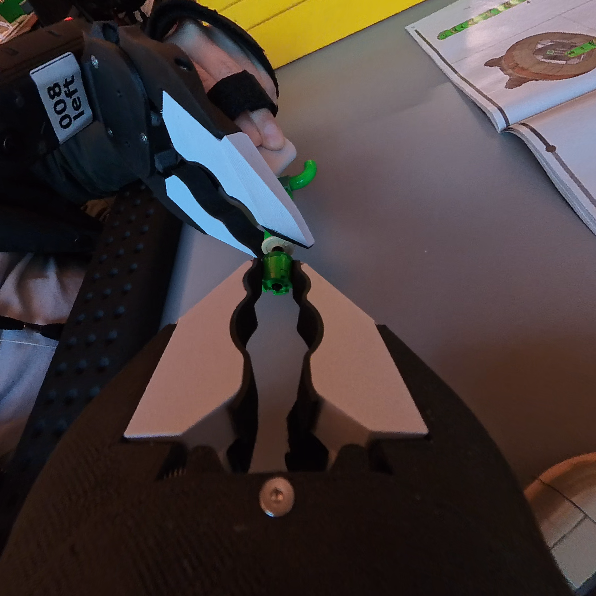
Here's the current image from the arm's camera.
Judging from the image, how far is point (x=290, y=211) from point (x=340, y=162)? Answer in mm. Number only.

142

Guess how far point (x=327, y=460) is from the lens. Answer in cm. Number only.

15.9

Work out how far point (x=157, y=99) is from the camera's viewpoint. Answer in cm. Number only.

14.2

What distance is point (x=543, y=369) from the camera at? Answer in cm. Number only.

14.8

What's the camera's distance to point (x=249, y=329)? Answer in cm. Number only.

10.8

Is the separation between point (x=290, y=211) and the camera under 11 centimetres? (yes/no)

No

